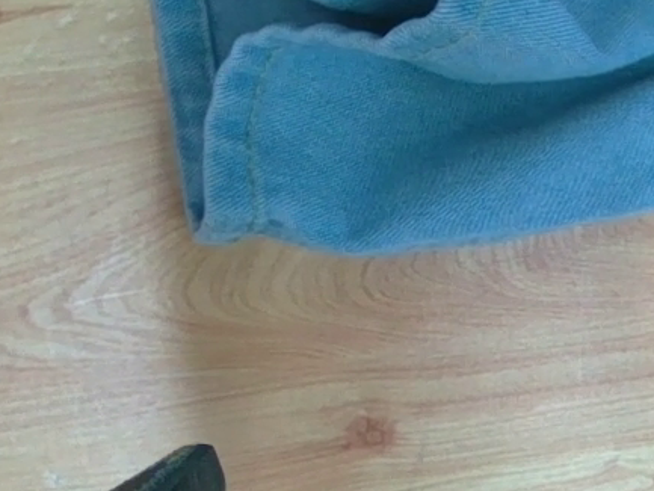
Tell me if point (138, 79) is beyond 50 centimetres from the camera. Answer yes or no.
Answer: no
